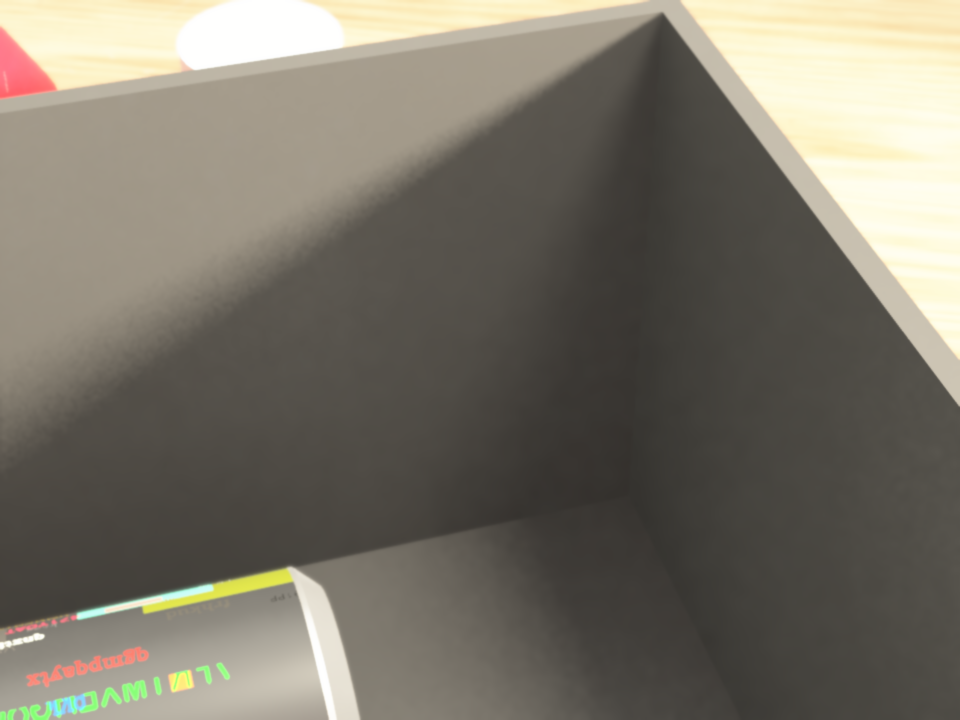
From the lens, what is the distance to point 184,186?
11.43 inches

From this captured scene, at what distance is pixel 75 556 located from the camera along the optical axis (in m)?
0.337

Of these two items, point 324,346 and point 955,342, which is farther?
point 955,342

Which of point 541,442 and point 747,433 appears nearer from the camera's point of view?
point 747,433

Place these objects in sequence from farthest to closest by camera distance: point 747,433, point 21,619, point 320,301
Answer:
point 21,619, point 320,301, point 747,433

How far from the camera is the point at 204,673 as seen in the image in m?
0.269

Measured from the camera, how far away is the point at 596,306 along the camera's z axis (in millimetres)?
334

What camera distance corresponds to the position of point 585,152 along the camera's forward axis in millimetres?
310

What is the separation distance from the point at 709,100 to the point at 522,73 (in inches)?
1.32

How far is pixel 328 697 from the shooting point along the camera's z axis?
0.269 meters

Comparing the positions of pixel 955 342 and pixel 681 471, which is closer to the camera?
pixel 681 471

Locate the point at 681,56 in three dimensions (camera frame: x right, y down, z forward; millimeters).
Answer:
(34, -51, 291)

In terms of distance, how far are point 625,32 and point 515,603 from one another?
119 millimetres

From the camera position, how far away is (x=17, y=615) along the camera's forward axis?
0.342m

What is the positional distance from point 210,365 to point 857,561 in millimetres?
124

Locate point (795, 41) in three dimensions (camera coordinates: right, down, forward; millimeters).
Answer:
(96, -97, 523)

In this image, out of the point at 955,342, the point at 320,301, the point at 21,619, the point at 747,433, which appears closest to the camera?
the point at 747,433

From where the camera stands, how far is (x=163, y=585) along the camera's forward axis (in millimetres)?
349

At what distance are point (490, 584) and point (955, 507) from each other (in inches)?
5.64

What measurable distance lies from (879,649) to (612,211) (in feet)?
0.331

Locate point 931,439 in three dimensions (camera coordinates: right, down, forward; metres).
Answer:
(0.060, 0.010, 0.228)

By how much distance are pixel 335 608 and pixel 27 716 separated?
9.4 centimetres

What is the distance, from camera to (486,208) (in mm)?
311
